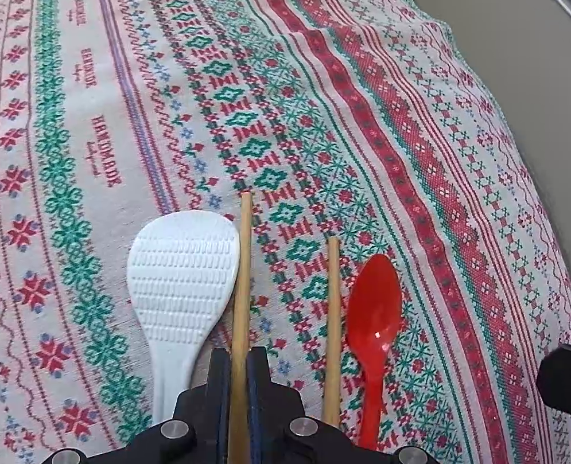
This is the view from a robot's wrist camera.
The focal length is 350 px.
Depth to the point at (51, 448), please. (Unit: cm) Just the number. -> 10.0
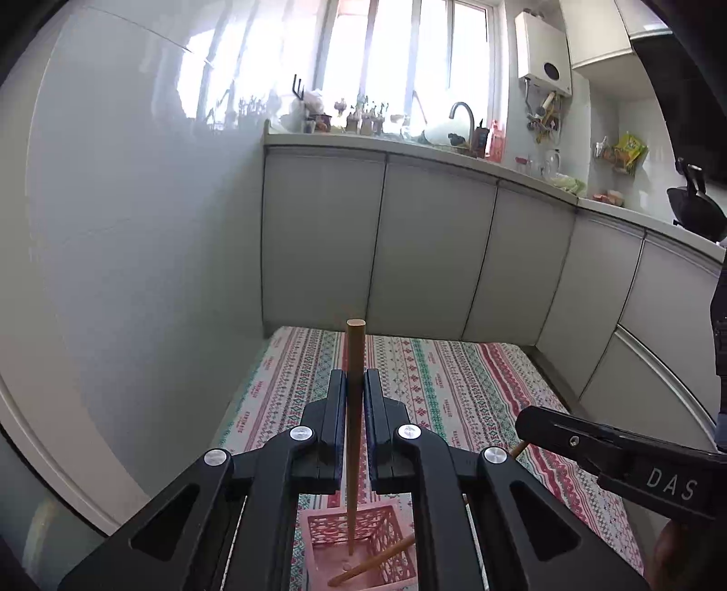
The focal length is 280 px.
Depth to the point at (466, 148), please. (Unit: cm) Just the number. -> 110.4
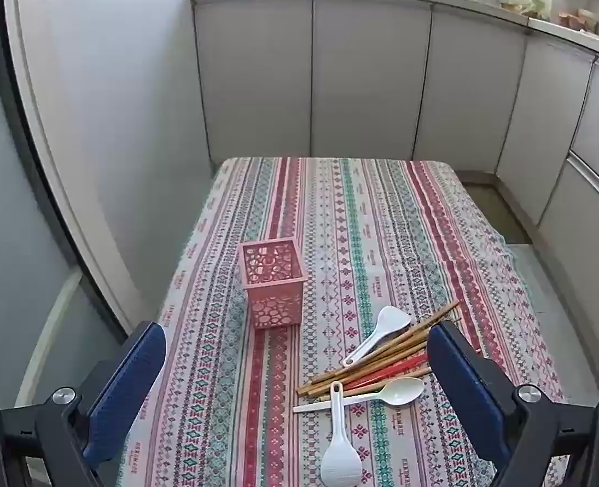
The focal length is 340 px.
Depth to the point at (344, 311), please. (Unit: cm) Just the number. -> 48.5
